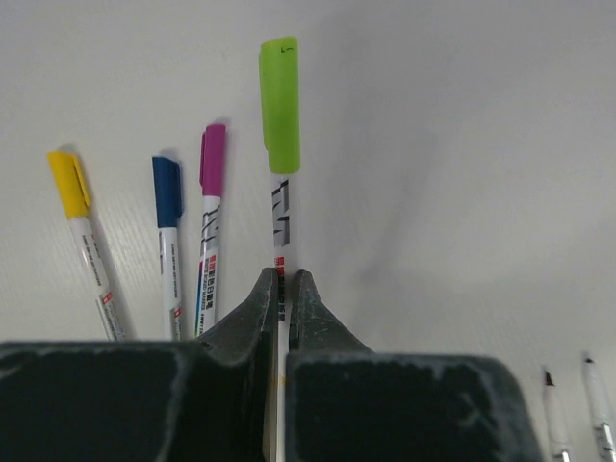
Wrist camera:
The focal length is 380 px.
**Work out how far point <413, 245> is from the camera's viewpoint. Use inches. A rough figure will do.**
~8 in

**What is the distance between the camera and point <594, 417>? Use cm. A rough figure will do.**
~20 cm

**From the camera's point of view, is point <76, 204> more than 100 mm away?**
yes

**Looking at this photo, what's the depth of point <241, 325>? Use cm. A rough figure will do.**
~9 cm

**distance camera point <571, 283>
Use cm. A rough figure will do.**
~21 cm

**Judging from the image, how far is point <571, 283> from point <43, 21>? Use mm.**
~350 mm

